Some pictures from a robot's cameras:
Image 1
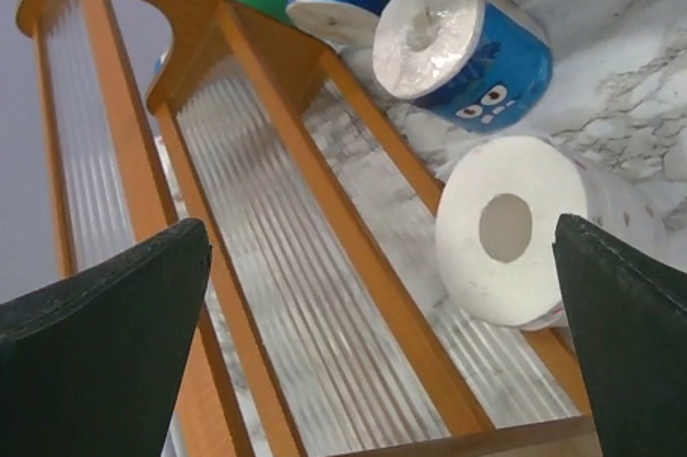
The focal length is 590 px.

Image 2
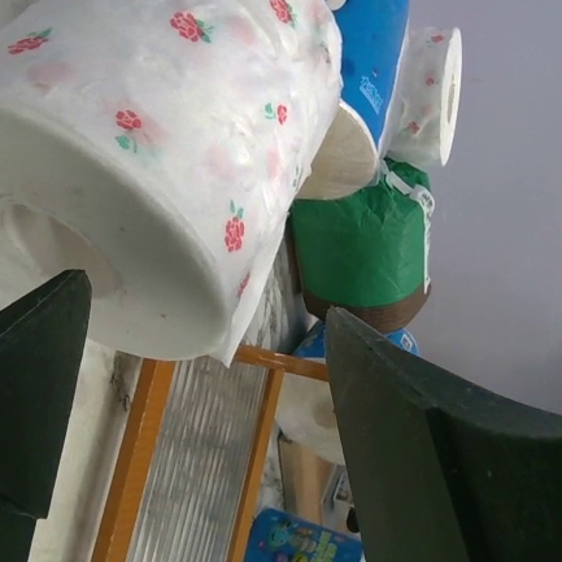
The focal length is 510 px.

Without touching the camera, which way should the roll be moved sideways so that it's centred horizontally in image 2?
right
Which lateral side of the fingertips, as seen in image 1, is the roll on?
right
